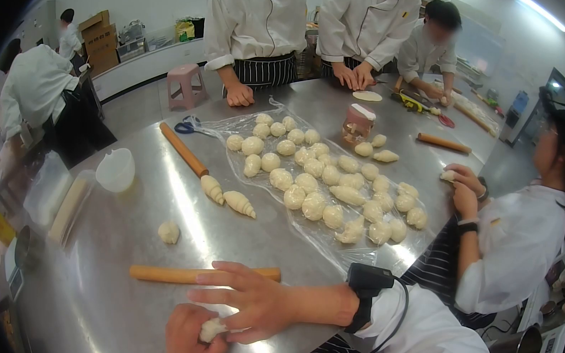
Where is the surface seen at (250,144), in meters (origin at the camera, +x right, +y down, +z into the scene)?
(-0.082, -0.082, 0.556)

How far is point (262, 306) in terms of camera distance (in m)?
0.233

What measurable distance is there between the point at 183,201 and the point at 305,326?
1.171 ft

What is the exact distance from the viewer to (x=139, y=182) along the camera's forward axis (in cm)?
47.7

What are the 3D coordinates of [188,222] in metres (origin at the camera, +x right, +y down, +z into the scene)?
(-0.198, 0.094, 0.422)

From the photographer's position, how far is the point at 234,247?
40.5cm

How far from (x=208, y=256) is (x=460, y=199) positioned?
0.651 m

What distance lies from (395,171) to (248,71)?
632 mm

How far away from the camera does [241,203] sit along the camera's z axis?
0.438 metres

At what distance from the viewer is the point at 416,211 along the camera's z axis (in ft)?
1.441

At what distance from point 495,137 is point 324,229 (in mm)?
1296

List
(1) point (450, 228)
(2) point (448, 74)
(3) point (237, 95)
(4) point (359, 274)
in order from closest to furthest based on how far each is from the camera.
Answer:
(4) point (359, 274), (1) point (450, 228), (3) point (237, 95), (2) point (448, 74)

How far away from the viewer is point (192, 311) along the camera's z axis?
23.8cm

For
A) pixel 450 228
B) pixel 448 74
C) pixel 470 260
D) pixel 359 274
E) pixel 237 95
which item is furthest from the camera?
pixel 448 74

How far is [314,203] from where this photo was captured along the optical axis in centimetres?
44.2

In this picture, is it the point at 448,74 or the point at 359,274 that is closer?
the point at 359,274

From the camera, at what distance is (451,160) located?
0.607 meters

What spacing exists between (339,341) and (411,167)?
0.534 metres

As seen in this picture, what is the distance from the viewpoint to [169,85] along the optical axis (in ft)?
6.008

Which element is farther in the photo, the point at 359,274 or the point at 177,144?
the point at 177,144

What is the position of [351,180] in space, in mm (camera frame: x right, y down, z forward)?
(162, 8, 495)

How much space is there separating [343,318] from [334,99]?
895 millimetres

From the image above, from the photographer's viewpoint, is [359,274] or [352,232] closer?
[359,274]
